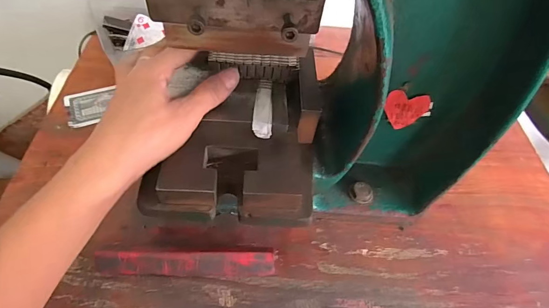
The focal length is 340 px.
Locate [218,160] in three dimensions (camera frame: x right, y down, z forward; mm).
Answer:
(-45, 5, 274)

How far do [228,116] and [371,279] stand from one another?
0.20 meters

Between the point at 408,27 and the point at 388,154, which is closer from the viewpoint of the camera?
the point at 408,27

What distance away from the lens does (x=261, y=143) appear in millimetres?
264

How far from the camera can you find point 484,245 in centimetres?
34.3

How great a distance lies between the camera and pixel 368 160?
35.9 centimetres

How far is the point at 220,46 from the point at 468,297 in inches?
12.09

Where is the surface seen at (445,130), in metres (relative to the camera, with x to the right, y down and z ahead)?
(0.157, -0.021, 0.311)

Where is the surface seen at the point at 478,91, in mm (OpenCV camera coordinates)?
(165, -51, 274)

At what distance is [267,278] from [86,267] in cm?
15.9

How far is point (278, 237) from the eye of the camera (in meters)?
0.33

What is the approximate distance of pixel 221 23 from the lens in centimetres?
20.7

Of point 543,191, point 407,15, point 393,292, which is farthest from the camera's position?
point 543,191

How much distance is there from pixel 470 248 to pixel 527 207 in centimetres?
9.6

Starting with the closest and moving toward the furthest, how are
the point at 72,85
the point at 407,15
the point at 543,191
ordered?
1. the point at 407,15
2. the point at 543,191
3. the point at 72,85

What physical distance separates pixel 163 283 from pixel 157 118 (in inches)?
6.15

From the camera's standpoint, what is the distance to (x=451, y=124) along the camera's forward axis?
0.30 metres

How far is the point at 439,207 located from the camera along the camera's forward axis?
36.3 cm

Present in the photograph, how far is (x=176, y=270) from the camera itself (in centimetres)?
29.0

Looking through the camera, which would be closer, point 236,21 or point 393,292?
point 236,21

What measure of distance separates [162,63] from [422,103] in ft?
0.70

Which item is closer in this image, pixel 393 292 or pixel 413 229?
pixel 393 292

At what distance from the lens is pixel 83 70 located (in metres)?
0.46
